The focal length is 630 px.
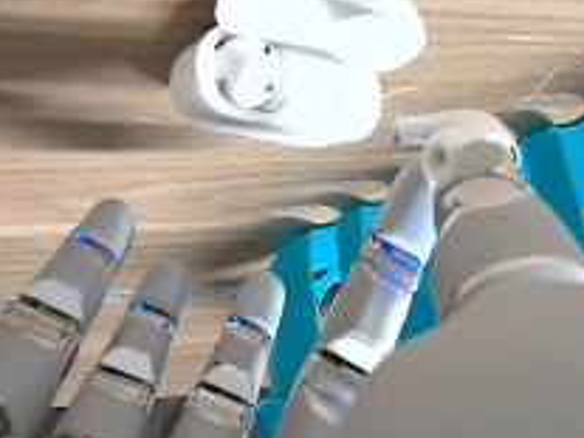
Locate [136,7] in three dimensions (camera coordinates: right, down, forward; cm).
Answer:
(-4.2, -5.0, 17.5)

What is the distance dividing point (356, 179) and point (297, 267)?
0.045 meters

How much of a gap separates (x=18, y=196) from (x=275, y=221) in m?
0.114

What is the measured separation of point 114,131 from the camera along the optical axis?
0.710 feet

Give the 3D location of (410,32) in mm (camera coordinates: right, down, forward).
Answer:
(30, -43, 182)

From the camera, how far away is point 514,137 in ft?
0.887

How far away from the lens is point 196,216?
278mm

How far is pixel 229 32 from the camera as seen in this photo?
17.0 centimetres

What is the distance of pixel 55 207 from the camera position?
0.816 ft

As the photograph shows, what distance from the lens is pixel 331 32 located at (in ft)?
0.574

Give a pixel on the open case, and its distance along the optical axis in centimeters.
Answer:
(294, 52), 17.5 centimeters

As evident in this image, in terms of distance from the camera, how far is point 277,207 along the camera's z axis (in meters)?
0.285

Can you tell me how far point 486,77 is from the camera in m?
0.234

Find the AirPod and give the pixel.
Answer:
(430,117)
